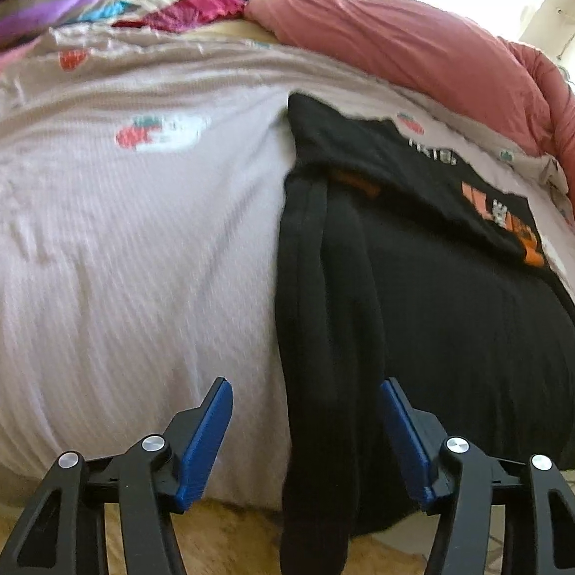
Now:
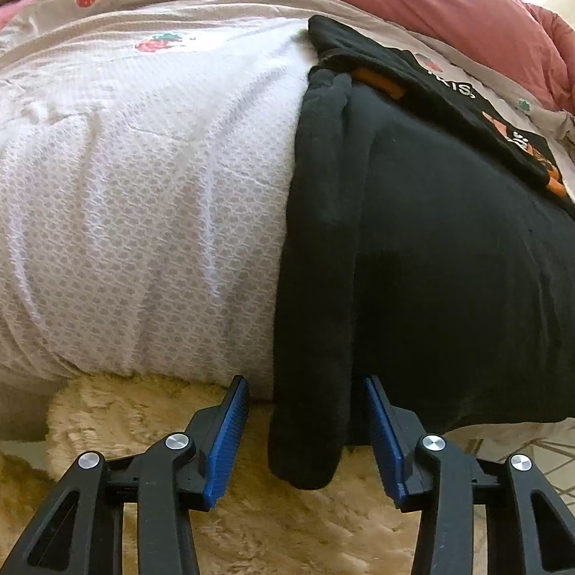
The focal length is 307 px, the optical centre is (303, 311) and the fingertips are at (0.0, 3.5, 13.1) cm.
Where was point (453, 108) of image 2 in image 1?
[429, 203]
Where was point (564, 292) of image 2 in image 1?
[527, 383]
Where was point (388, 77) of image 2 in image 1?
[363, 178]
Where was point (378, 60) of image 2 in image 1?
[354, 157]
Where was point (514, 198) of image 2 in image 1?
[485, 296]
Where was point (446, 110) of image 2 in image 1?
[422, 206]
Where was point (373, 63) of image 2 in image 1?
[348, 166]
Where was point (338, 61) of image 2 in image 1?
[314, 168]
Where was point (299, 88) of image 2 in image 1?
[276, 207]
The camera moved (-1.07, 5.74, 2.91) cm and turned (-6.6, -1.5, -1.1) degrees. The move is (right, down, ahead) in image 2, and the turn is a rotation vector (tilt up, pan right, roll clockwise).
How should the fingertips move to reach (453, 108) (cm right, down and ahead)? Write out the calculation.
In image 1: (429, 203)
Lens distortion: too large to triangulate
Depth ≈ 20.2 cm
Right of the camera ≈ 13.2 cm
Down from the camera ≈ -17.9 cm
From the fingertips = (right, down, depth) - fingertips = (13.2, -17.9, 20.2) - (0.0, 3.5, 13.1) = (13.2, -21.4, 7.1) cm
If I closed now, would that point be between the fingertips? no
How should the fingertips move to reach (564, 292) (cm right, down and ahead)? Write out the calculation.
In image 1: (527, 383)
Lens distortion: too large to triangulate
Depth ≈ 16.9 cm
Right of the camera ≈ 19.8 cm
Down from the camera ≈ -1.4 cm
From the fingertips = (right, down, depth) - fingertips = (19.8, -1.4, 16.9) - (0.0, 3.5, 13.1) = (19.8, -4.9, 3.8) cm
If I closed now, would that point be between the fingertips? no
